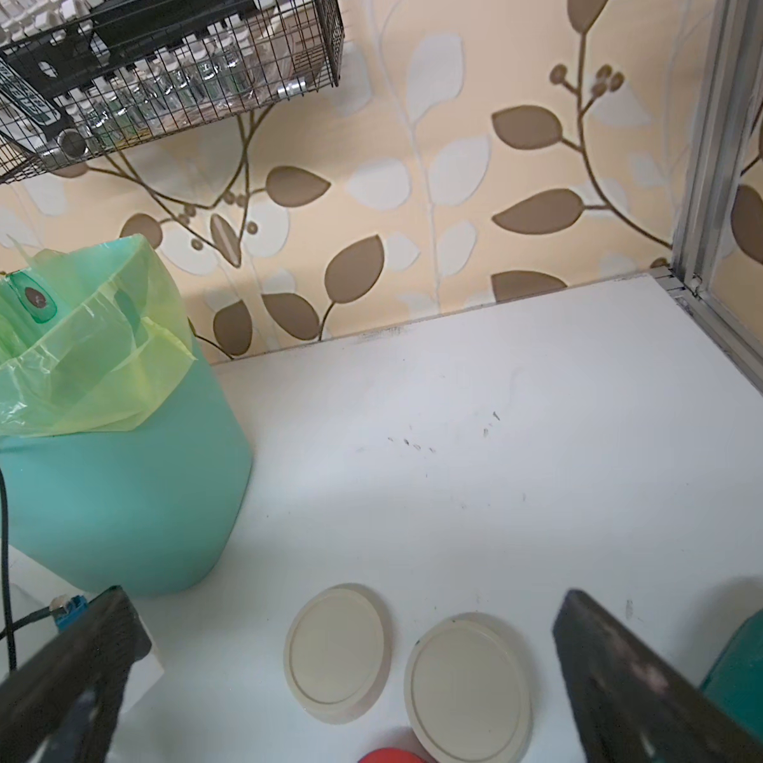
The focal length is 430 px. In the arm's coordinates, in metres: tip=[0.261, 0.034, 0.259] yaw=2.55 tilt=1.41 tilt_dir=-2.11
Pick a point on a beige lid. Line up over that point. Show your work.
Beige lid: pixel (465, 681)
Going straight down, the gripper lands: below the picture
Error right in the picture ~ 0.010 m
Error up in the picture ~ 0.072 m
Picture right, in the arm's axes = (cos(yaw), sin(yaw)) = (cos(2.55), sin(2.55)) = (-0.830, 0.558)
Picture up, in the arm's axes = (-sin(yaw), cos(yaw)) = (-0.558, -0.830)
Move = error right * picture right + error up * picture up = 0.010 * (-0.830, 0.558) + 0.072 * (-0.558, -0.830) = (-0.048, -0.054) m
Target = tip + move = (0.261, 0.034) + (-0.048, -0.054) = (0.213, -0.020) m
Length of the move = sqrt((-0.048)**2 + (-0.054)**2) = 0.072 m
Lined up to begin with (within 0.02 m)? 0.072 >= 0.02, so no
